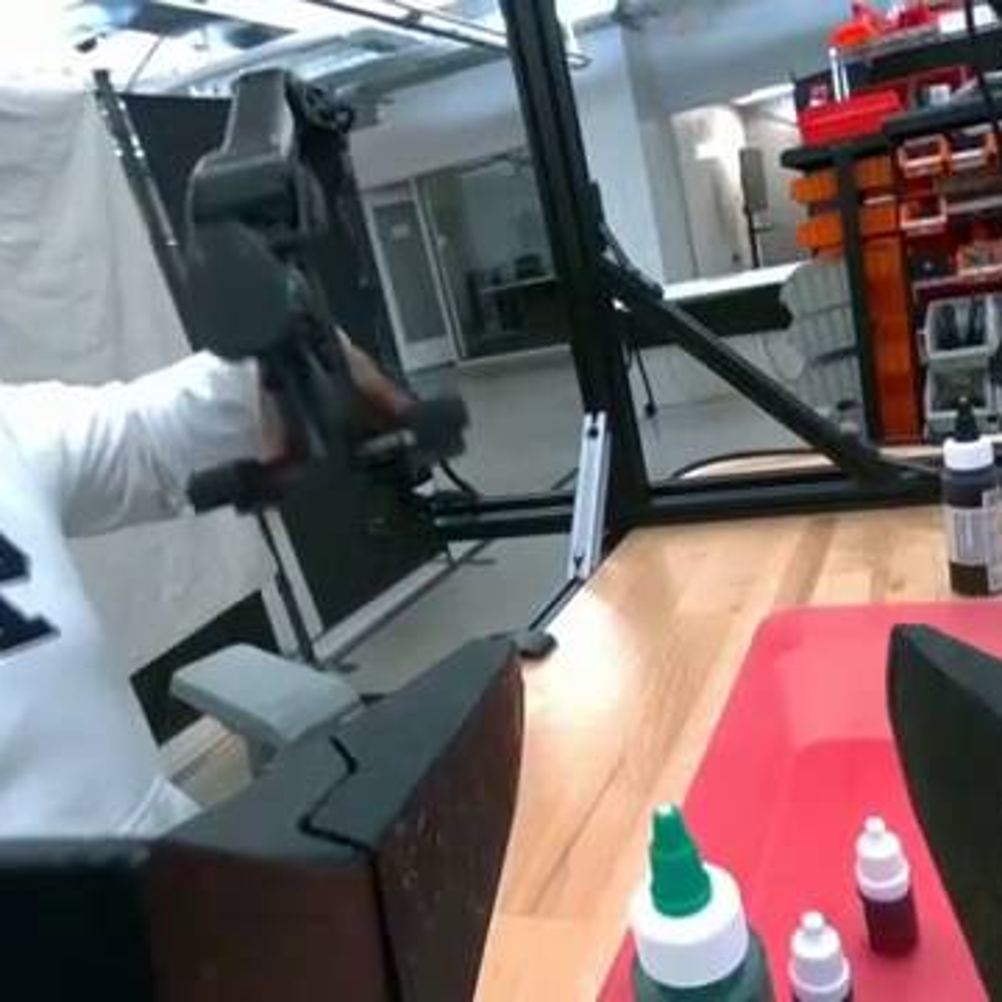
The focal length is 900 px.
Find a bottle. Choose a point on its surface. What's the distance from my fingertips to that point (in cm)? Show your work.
Where the fingertips would meet: pixel (710, 658), depth ~ 10.9 cm
Bottle: pixel (702, 950), depth ~ 22.6 cm
Ahead = object depth - fingertip depth = 22.6 - 10.9 = 11.7 cm
Right of the fingertips ~ 1.0 cm
Down from the fingertips ~ 9.4 cm
Distance = sqrt(ahead**2 + right**2 + down**2) = sqrt(11.7**2 + 1.0**2 + 9.4**2) = 15.0 cm
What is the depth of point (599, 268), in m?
0.693
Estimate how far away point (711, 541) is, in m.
0.715
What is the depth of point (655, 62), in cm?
353.3
